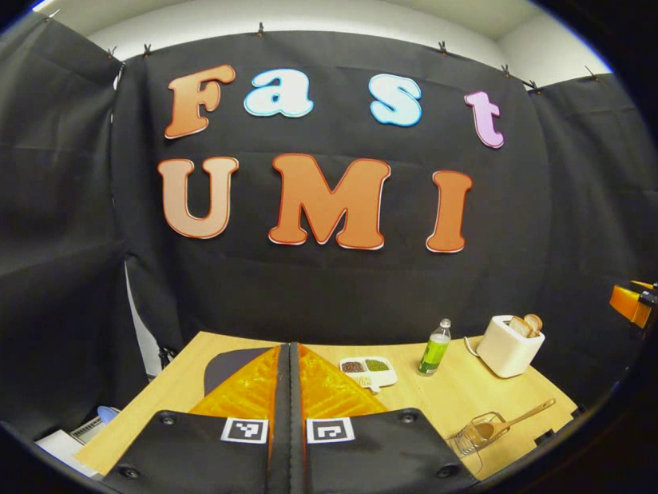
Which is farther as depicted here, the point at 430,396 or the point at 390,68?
the point at 390,68

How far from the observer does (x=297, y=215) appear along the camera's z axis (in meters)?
0.770

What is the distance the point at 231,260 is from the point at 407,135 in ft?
2.463

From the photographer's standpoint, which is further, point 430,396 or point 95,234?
point 95,234

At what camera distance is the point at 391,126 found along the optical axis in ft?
2.311

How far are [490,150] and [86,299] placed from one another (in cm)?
159.7

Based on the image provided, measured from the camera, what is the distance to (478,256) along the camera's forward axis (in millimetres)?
804

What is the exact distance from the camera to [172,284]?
92.2cm

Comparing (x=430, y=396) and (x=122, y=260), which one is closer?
(x=430, y=396)

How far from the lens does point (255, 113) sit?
0.701 metres

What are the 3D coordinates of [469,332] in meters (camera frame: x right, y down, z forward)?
(0.577, 0.387, 0.865)

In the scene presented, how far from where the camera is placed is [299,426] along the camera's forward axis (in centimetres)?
7.1

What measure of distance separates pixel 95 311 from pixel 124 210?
482 millimetres

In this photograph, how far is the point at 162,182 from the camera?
2.557ft

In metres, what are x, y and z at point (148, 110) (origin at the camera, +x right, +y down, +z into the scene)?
(-0.702, -0.634, 0.701)

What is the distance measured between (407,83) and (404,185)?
16.50 inches

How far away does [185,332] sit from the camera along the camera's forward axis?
997 millimetres

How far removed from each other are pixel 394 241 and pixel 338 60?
2.314 feet

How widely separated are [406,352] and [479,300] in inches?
13.73

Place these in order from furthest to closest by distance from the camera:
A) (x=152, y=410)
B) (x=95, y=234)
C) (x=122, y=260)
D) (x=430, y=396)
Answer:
(x=122, y=260)
(x=95, y=234)
(x=430, y=396)
(x=152, y=410)

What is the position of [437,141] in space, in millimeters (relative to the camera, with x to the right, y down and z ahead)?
(372, -379, 725)

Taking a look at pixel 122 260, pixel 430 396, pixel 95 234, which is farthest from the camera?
pixel 122 260

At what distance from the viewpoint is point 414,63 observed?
66.6 centimetres
